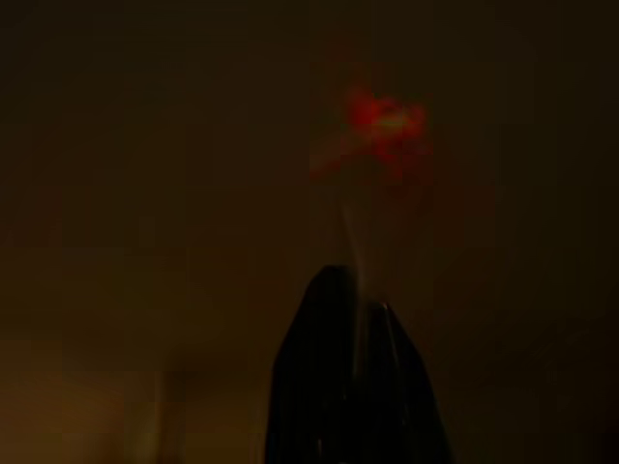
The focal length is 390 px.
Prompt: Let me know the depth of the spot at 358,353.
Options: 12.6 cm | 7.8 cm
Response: 7.8 cm

